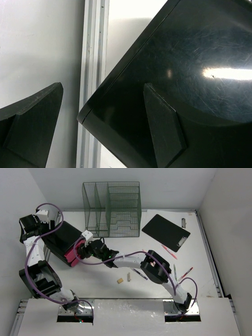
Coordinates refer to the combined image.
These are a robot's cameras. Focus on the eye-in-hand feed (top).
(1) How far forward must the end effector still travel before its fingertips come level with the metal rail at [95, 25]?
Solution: 24.0 cm
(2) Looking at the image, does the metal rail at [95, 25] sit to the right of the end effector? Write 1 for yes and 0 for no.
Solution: 0
